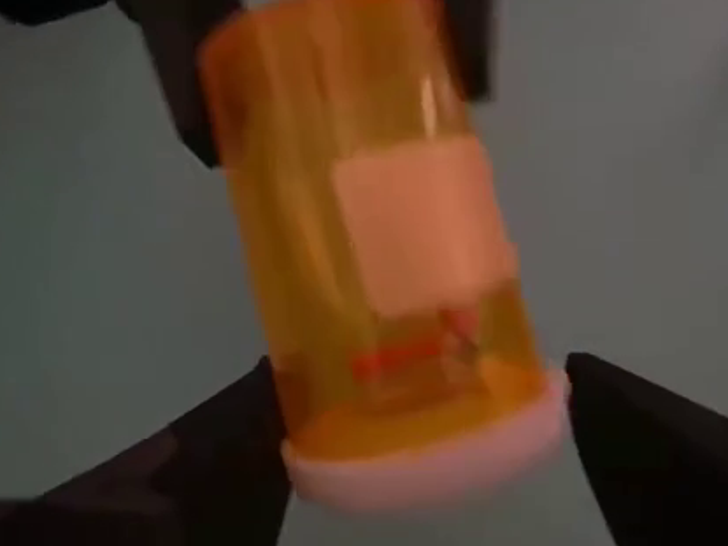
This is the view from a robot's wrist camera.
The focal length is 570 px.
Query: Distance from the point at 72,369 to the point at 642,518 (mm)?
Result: 187mm.
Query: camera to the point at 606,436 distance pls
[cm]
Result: 8.8cm.
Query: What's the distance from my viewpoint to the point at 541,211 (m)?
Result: 0.269m.
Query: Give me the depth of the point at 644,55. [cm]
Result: 35.8cm.
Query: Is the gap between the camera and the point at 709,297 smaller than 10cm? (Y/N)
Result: N.
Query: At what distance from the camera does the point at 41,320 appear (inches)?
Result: 8.3in.
